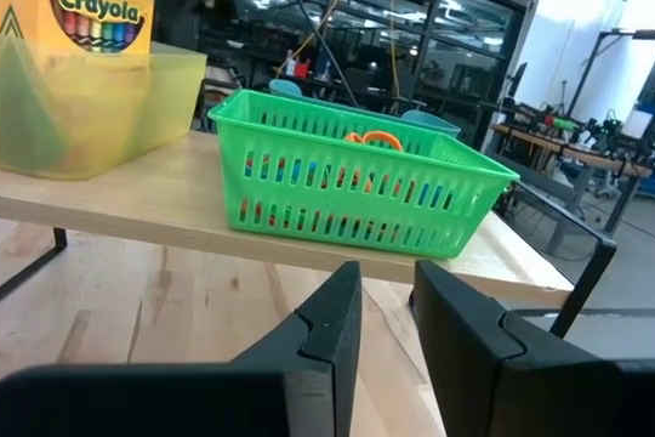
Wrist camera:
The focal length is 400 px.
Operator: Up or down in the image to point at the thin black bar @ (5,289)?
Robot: down
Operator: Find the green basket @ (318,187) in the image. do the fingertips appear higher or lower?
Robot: lower
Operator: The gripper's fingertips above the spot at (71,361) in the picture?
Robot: yes
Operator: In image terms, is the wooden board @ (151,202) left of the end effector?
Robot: yes
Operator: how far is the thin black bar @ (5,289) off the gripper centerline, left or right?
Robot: 30.3 centimetres left
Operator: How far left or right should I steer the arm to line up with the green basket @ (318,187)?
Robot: 2.9 centimetres left
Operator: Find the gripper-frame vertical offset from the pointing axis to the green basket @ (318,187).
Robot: 0.2 centimetres up
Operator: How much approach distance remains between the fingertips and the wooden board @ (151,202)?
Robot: 10.7 centimetres
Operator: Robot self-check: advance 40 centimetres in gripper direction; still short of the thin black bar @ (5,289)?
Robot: no
